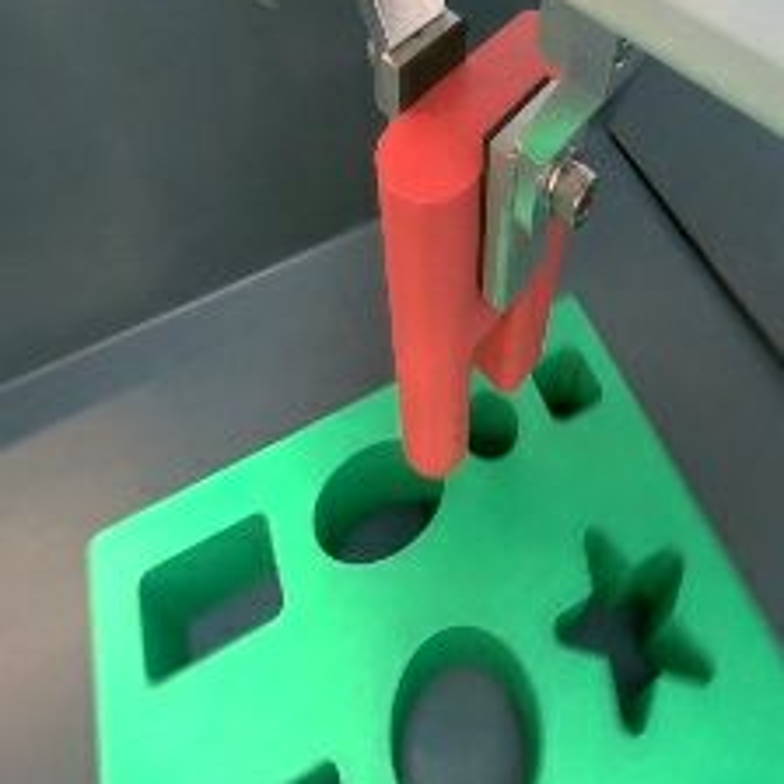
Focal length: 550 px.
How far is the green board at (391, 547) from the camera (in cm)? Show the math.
Actual size ≈ 25.0 cm
Endpoints: (92, 547), (719, 547)
Apparent size = 719 − 92 = 627 px
Depth = focal length × actual size ÷ apparent size = 550 × 25.0 ÷ 627 = 21.9 cm
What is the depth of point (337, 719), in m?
0.19
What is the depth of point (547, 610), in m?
0.20
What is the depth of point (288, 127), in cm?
31.6
